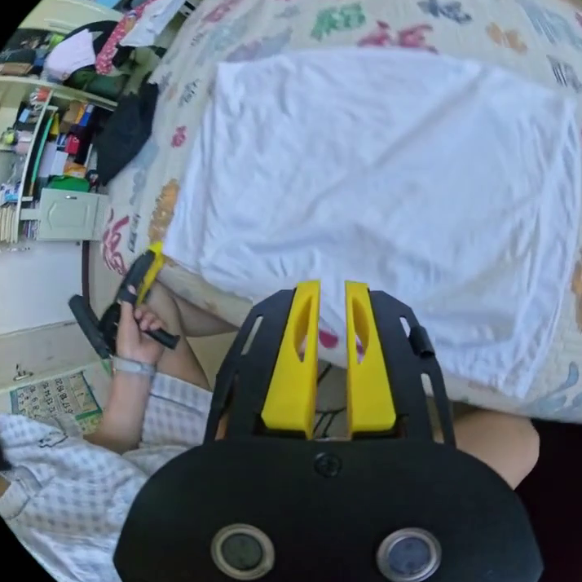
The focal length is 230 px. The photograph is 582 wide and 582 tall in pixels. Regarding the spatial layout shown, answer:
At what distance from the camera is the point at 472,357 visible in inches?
6.37

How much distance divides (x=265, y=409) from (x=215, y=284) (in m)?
0.263

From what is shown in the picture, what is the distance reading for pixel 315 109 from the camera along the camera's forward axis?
0.209 metres

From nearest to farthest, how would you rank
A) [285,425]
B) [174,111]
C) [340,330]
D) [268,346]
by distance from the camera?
1. [285,425]
2. [268,346]
3. [340,330]
4. [174,111]

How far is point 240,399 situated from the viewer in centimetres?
6.7

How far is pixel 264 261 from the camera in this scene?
25.9 centimetres

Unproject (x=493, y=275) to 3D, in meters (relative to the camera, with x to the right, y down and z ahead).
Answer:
(0.172, -0.014, 0.145)

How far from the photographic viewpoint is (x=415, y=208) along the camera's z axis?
0.175 meters

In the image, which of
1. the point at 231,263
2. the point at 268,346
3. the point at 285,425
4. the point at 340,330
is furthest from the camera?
the point at 231,263

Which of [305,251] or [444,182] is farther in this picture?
[305,251]

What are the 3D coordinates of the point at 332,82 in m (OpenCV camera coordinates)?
(0.036, -0.239, 0.195)

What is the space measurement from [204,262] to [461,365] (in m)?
0.332

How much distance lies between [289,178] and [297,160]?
0.073 ft

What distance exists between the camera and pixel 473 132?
0.444 ft

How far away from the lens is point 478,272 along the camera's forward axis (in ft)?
0.497

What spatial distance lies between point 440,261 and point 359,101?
0.610 ft

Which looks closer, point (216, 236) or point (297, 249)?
point (297, 249)

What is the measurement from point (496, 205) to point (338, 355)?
0.221m

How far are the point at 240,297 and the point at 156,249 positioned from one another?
0.624ft

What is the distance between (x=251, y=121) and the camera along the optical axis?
25.3cm

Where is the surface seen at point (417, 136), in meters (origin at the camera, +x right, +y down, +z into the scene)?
(0.113, -0.147, 0.163)

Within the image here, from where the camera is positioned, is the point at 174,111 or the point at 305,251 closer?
the point at 305,251

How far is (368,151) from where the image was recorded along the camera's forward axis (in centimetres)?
18.8
